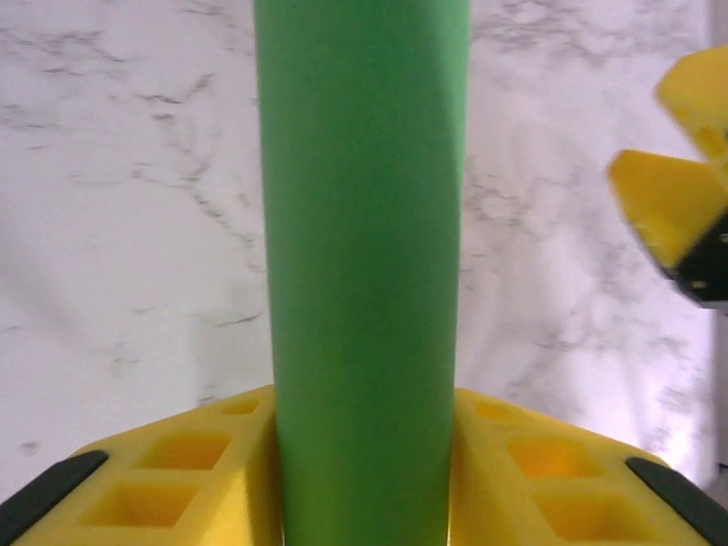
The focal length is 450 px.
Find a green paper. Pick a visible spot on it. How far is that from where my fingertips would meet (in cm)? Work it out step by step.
Where the fingertips would meet: pixel (367, 410), depth ≈ 9.5 cm
Green paper: pixel (362, 79), depth ≈ 6.0 cm
Forward = object depth − fingertip depth = 6.0 − 9.5 = -3.5 cm
Right of the fingertips ≈ -0.1 cm
Down from the fingertips ≈ -5.6 cm
Total distance = √(forward² + right² + down²) = √((-3.5)² + (-0.1)² + (-5.6)²) = 6.6 cm
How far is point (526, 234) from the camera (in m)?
0.300
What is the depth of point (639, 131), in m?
0.390
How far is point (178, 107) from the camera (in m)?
0.173
